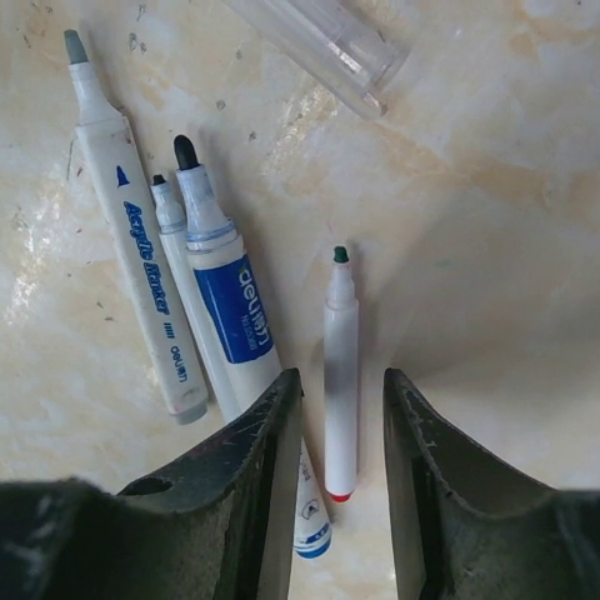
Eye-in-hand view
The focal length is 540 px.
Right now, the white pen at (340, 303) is 0.9 inches from the gripper tips.
